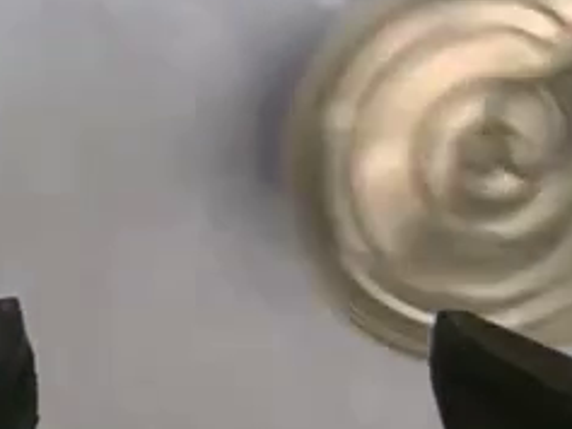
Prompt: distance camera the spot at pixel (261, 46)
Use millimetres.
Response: 184mm

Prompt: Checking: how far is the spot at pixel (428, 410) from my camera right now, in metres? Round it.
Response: 0.22m

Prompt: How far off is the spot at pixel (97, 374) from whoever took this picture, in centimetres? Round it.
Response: 19cm

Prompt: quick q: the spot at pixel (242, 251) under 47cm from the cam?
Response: yes

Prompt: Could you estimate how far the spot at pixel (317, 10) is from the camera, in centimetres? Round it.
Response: 19cm

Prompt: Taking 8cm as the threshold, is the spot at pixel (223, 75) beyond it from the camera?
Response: yes

